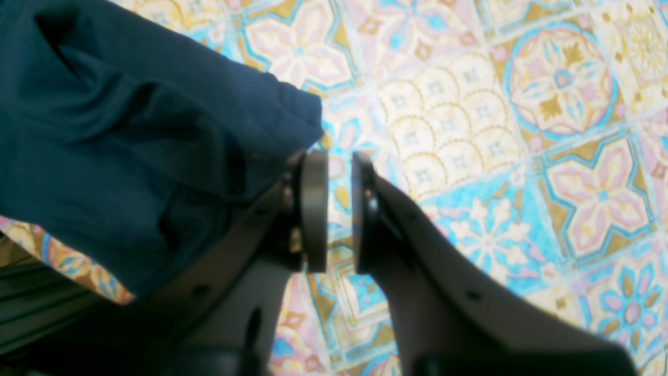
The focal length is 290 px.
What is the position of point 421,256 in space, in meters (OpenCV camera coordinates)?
(0.021, 0.016, 0.067)

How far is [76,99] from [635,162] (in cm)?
39.1

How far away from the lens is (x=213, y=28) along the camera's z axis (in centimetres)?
21.0

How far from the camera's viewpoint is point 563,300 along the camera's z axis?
206 mm

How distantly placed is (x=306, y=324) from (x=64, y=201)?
0.179 m

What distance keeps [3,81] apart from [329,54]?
20.7cm

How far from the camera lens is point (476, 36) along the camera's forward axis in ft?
0.695

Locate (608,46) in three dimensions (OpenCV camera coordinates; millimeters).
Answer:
(208, -107, 213)

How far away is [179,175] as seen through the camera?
0.601 ft

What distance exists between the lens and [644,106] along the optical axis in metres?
0.212

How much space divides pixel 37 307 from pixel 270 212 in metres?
0.340

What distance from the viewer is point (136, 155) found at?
18.5 centimetres

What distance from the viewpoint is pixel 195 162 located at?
0.182 metres

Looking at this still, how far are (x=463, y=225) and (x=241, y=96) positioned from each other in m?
0.177

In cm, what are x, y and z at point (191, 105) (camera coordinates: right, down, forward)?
(-8.8, -5.2, 17.7)

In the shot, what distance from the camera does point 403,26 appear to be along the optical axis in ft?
0.694

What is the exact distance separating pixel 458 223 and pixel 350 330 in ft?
0.359

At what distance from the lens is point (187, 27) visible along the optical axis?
0.689 feet
